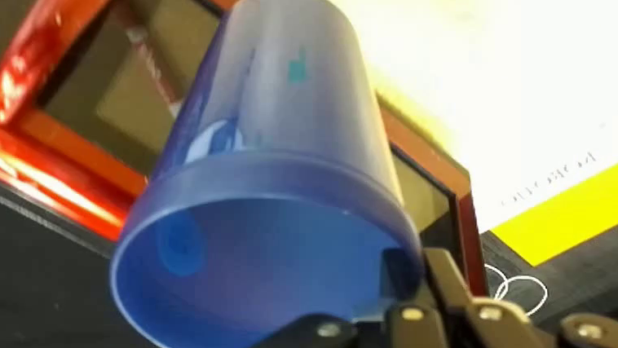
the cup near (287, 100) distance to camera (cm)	17.3
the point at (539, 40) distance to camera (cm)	51.8
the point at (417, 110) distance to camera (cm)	57.8
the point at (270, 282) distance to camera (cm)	20.3
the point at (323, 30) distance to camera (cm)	22.1
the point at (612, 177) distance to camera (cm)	163.8
